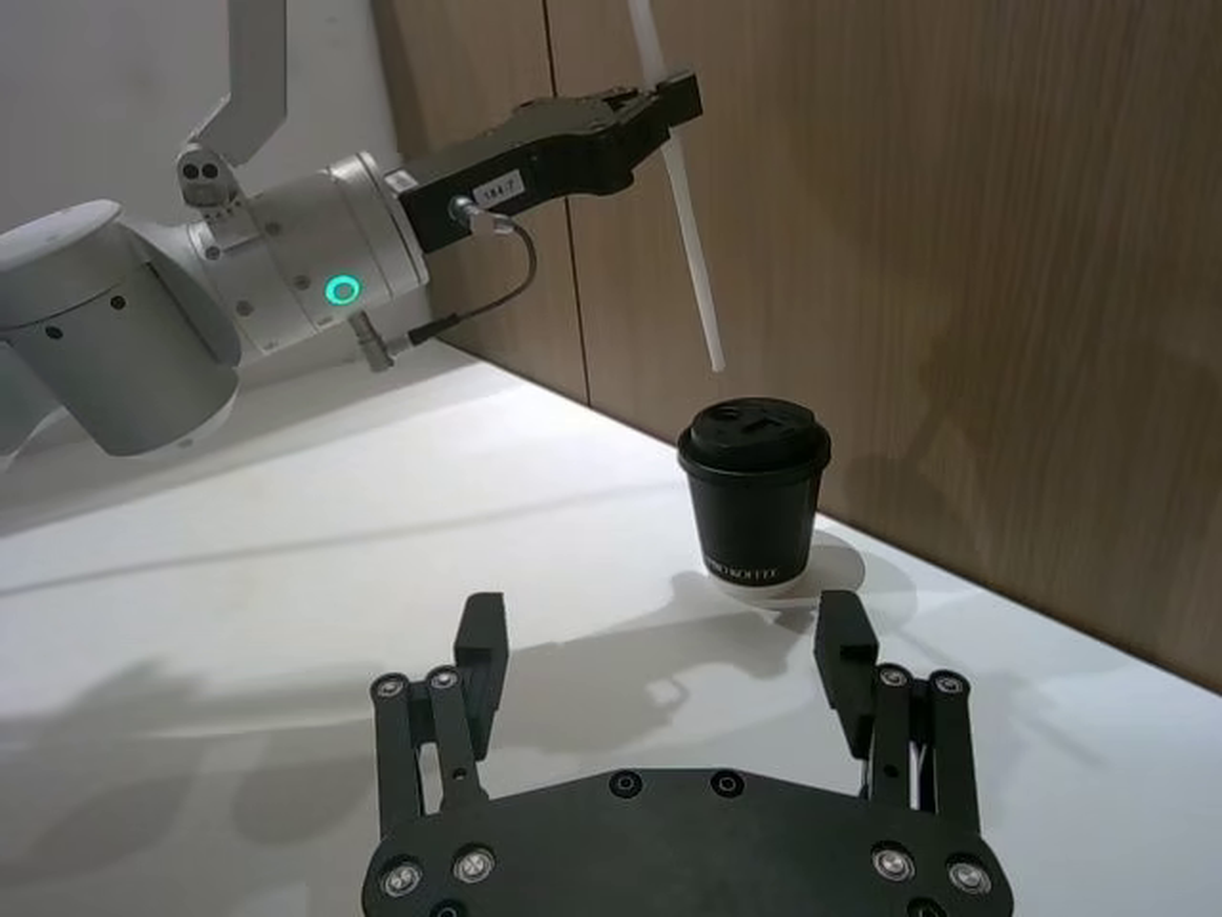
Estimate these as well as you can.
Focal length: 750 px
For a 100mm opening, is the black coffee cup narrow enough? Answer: yes
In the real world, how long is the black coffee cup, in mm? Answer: Maybe 113mm.
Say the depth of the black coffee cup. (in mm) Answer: Depth: 418mm.
